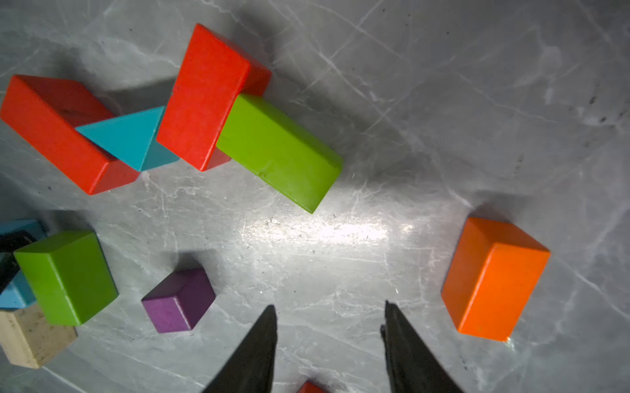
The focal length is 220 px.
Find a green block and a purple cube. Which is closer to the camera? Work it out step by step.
Green block: at (272, 146), depth ~ 11.2 cm
Purple cube: at (176, 303), depth ~ 15.2 cm
Depths: 11.2 < 15.2
Closer to the camera: green block
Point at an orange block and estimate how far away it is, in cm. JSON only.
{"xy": [499, 259], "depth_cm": 11.6}
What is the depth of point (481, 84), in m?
0.119
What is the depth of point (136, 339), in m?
0.214
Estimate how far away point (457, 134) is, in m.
0.128
